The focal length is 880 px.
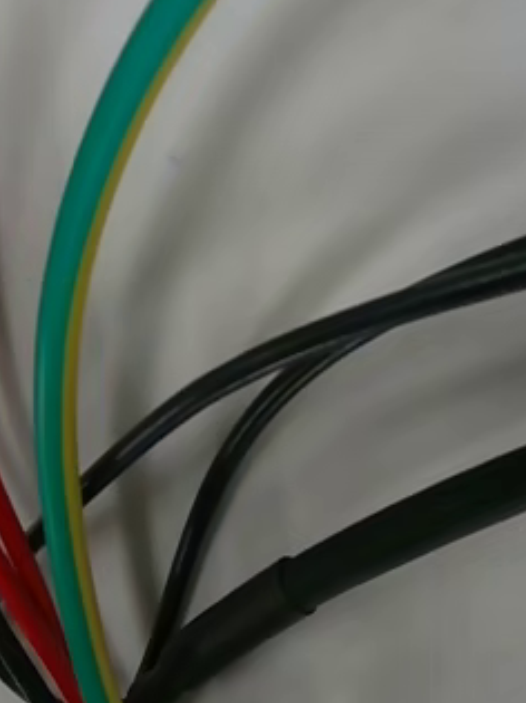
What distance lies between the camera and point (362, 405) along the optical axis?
7.4cm

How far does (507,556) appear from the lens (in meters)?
0.074

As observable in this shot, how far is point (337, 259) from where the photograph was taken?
0.229ft

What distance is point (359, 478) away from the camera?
3.01 inches

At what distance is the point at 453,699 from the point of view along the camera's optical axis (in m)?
0.082

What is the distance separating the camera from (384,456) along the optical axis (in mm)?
75

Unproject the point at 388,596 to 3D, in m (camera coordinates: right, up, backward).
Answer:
(0.011, -0.022, -0.078)

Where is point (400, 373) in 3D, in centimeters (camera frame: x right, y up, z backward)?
(1.1, -0.2, -7.2)

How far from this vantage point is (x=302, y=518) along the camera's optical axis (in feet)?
0.259

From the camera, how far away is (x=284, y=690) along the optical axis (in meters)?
0.085

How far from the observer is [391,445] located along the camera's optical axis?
0.075 meters

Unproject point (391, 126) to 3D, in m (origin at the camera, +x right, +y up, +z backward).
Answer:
(0.009, 0.016, -0.066)
